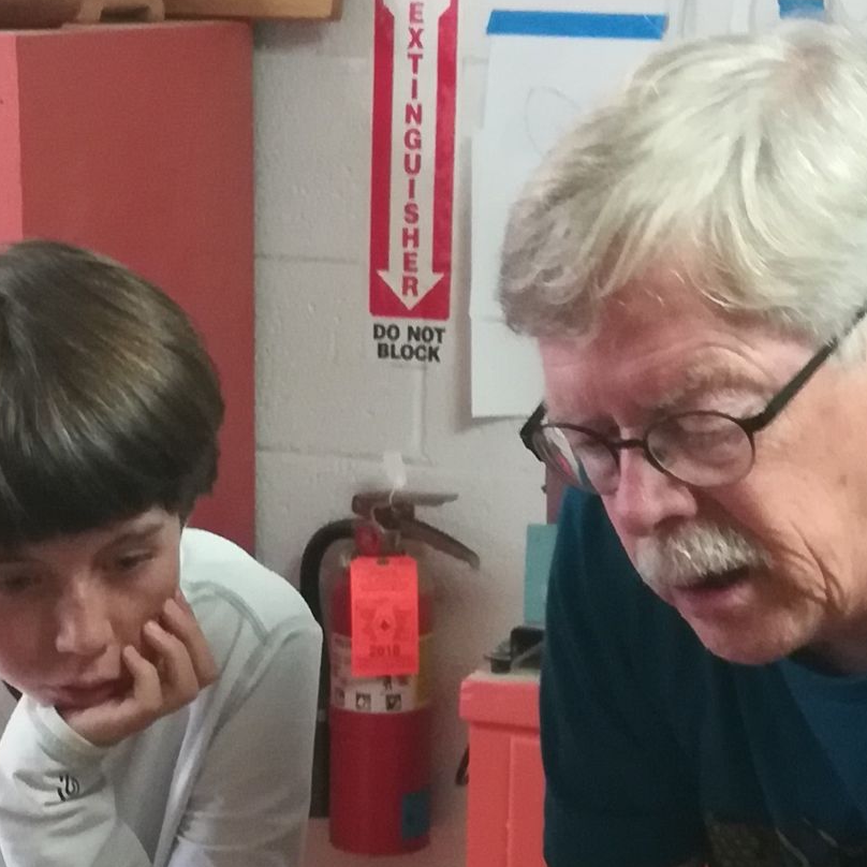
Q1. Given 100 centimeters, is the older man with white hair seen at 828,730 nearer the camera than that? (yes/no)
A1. no

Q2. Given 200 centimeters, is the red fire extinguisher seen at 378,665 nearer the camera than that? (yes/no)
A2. no

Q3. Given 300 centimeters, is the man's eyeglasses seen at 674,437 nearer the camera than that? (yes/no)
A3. yes

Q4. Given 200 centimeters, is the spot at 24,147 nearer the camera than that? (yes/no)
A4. no

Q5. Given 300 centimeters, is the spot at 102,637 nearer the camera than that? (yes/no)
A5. yes

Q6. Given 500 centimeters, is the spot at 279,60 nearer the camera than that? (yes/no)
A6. yes

